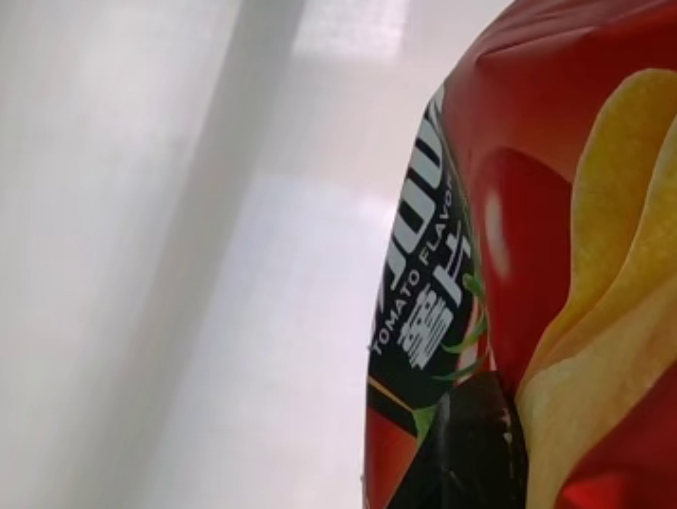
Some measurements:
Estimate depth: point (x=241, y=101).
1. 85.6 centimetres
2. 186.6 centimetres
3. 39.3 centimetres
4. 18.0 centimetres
1
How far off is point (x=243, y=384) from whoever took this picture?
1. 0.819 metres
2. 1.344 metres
1
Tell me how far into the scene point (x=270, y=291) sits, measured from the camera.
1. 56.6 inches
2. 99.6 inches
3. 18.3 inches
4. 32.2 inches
4
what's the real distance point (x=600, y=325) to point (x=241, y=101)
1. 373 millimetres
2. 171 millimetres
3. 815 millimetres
3
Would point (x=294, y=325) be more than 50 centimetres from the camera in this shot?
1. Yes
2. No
1
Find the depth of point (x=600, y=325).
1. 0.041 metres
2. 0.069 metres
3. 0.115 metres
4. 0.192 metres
2
